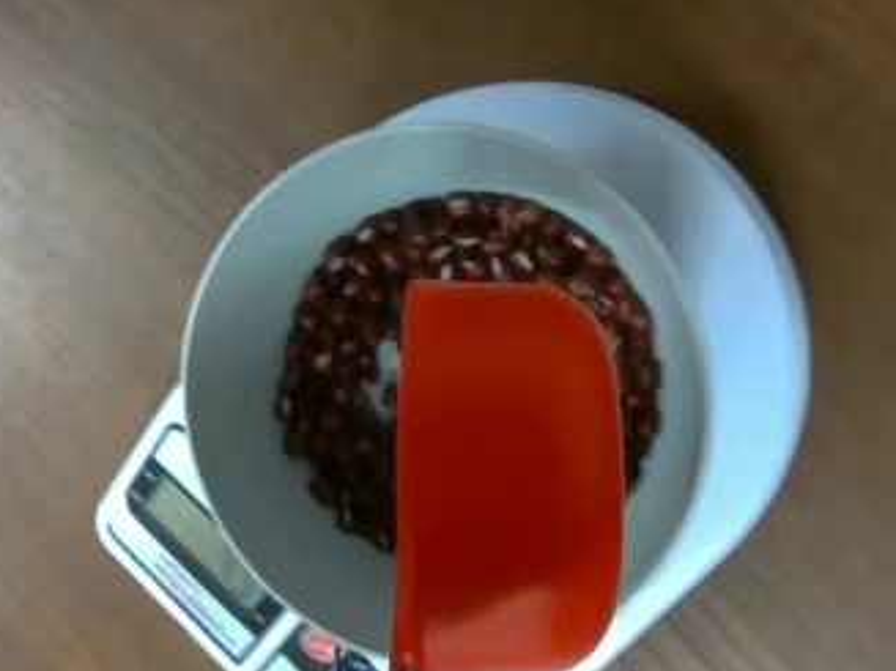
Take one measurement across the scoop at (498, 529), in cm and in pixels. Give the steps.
True size ~ 2.7 cm
Endpoints: (397, 526), (621, 533)
Apparent size = sqrt((621 - 397)**2 + (533 - 526)**2) = 224 px
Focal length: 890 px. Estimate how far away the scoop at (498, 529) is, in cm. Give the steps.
Depth = focal length * true size / apparent size = 890 * 2.7 / 224 = 10.7 cm
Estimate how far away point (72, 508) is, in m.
0.331
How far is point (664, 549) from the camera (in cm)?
17.9
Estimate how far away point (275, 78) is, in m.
0.282
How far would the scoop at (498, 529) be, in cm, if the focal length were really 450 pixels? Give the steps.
Depth = focal length * true size / apparent size = 450 * 2.7 / 224 = 5.4 cm
